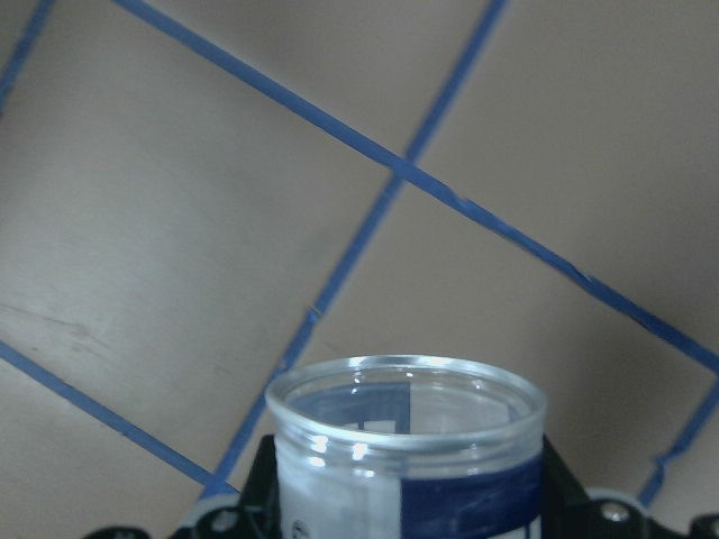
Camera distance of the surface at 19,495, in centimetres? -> It's 34.4 centimetres away.
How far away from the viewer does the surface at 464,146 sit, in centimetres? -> Depth: 32.0 centimetres.
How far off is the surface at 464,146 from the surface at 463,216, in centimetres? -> Close to 4.3 centimetres.
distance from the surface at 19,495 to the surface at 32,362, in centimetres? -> I'd say 9.2 centimetres.
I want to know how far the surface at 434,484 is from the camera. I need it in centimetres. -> Close to 11.9 centimetres.
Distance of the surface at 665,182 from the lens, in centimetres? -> Estimated at 31.6 centimetres.
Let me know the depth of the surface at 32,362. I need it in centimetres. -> Roughly 33.8 centimetres.
